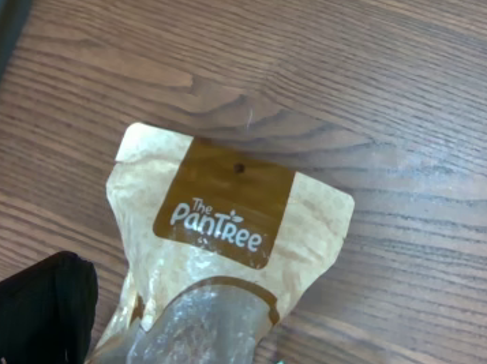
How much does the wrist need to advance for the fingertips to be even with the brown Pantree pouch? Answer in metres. About 0.130 metres.
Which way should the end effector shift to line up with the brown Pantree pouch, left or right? Left.
